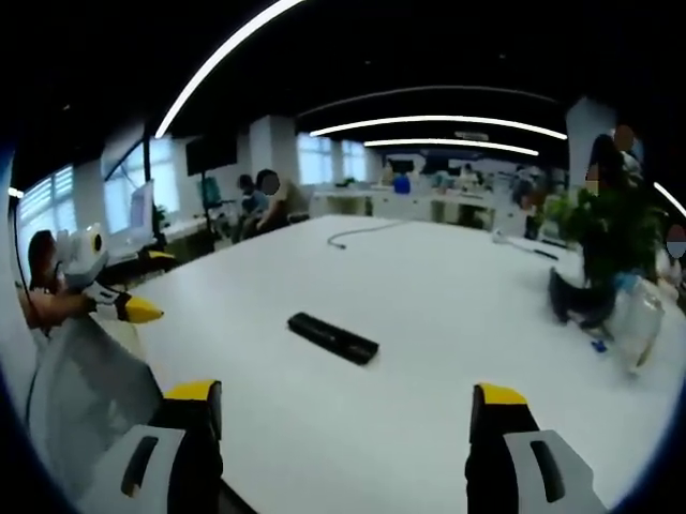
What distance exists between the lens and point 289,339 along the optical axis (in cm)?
32.4

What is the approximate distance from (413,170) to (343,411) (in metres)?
5.60

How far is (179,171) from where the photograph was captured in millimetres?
2762

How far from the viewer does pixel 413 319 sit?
0.35 metres

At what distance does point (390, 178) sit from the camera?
16.248ft

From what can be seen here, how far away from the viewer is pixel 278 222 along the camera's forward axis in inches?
92.25

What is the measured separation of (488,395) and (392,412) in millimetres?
153

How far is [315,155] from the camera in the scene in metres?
4.72

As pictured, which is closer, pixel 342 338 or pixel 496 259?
pixel 342 338

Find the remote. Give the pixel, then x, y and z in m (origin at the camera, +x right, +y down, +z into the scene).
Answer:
[333,338], at (-0.013, 0.086, 0.301)

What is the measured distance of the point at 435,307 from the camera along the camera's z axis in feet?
1.24

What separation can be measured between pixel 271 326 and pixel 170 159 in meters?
4.04

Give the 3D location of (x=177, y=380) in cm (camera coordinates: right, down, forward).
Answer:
(-23.3, 14.7, 23.0)

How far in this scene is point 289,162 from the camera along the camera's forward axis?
370.2cm

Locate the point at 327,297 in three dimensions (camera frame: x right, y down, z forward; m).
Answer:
(-0.030, 0.041, 0.438)

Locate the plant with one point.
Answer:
(605, 241)

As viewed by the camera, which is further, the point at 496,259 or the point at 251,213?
the point at 251,213

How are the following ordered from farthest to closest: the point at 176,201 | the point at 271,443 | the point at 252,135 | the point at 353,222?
the point at 252,135
the point at 176,201
the point at 353,222
the point at 271,443

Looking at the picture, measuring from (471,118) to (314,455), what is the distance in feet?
17.03
